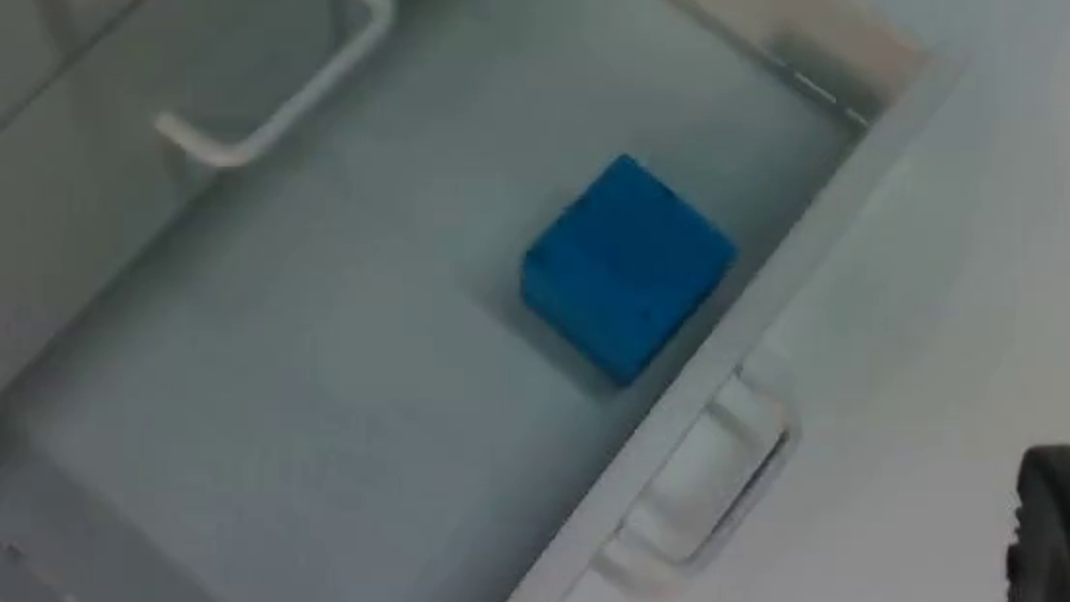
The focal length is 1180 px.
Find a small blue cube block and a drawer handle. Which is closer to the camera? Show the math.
Small blue cube block: pixel (629, 260), depth ≈ 37.6 cm
Drawer handle: pixel (208, 151), depth ≈ 31.0 cm
Comparison: 31.0 < 37.6
Closer: drawer handle
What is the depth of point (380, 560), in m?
0.387
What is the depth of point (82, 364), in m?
0.401
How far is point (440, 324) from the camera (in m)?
0.425
